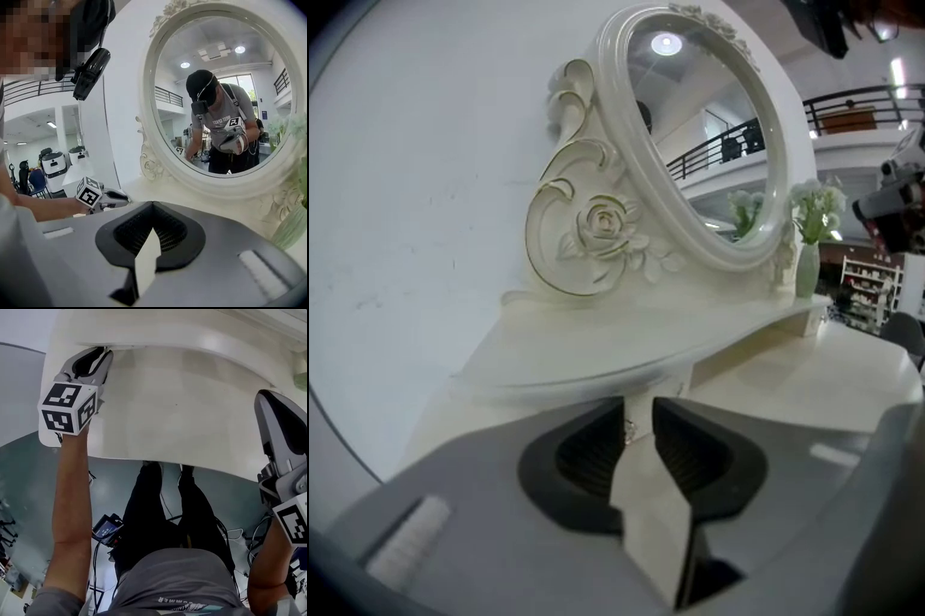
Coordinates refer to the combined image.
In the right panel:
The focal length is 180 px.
- further back: the spot at pixel (721, 251) or the spot at pixel (770, 413): the spot at pixel (721, 251)
- the spot at pixel (771, 280) depth (from camera): 15.2 inches
- the spot at pixel (729, 274) vs the spot at pixel (594, 213) nearer: the spot at pixel (594, 213)
- 3D dist the spot at pixel (729, 274) to the spot at pixel (721, 251): 2.4 inches
